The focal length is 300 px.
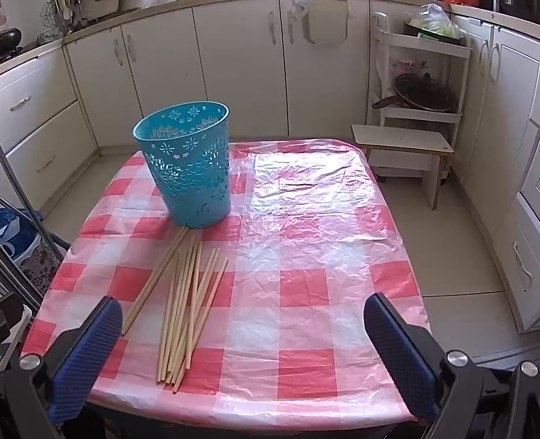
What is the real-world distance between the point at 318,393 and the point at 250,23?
1.268 meters

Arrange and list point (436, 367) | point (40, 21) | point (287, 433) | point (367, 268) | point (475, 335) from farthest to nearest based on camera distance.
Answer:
point (40, 21) → point (475, 335) → point (367, 268) → point (287, 433) → point (436, 367)

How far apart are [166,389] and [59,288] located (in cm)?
23.4

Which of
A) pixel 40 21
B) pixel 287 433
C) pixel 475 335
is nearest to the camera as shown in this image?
pixel 287 433

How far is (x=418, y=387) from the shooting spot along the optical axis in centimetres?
7.2

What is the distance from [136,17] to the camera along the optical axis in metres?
1.019

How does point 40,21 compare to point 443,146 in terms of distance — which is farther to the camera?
point 40,21

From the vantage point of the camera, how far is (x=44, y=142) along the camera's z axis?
1.086 m

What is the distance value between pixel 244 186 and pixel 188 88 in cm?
99.7

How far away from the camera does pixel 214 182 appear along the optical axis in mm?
401

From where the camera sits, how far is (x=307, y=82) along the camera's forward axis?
1204 mm

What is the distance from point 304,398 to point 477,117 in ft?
3.685

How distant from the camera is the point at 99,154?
1.552 meters

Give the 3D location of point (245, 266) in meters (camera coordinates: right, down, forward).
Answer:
(-0.031, 0.061, 0.380)

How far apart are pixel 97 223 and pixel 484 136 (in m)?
1.198

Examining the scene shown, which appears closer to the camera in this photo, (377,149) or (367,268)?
(367,268)

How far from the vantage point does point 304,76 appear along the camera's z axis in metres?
1.183

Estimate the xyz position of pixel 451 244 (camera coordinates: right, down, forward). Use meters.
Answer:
(0.657, 0.089, 0.922)

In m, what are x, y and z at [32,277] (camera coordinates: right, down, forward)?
(-0.725, 0.185, 0.684)

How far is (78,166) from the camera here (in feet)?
4.528

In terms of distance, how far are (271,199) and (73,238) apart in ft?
3.375

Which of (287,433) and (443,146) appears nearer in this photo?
(287,433)

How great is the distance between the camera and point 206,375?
10.48 inches
